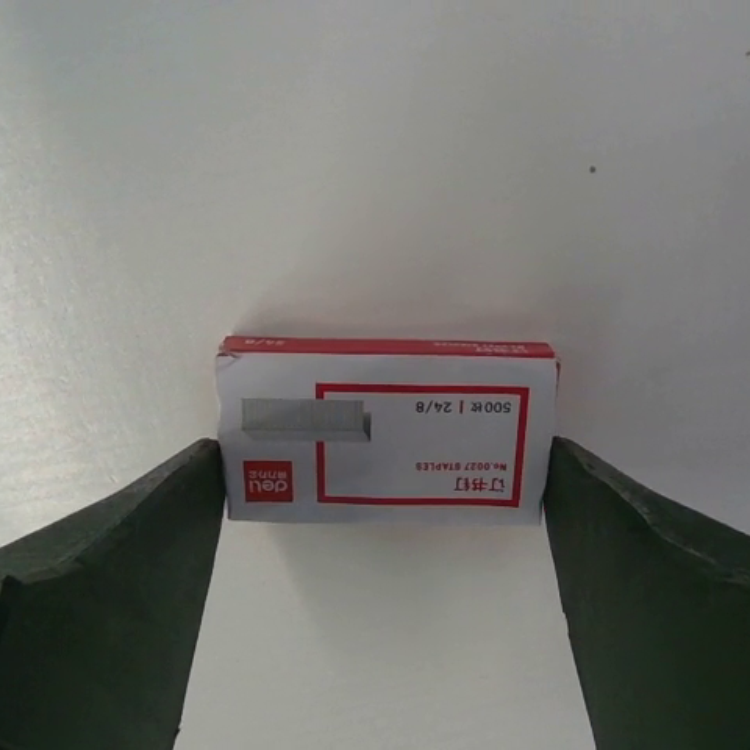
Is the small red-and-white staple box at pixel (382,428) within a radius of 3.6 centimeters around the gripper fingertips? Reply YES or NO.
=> YES.
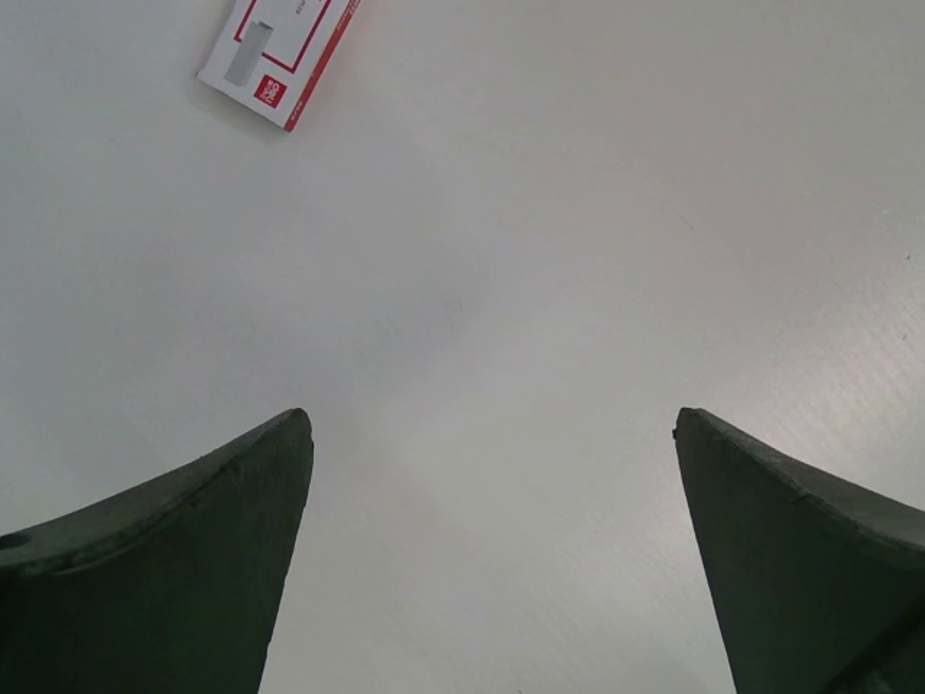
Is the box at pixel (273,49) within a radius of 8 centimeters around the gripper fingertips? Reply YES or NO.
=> NO.
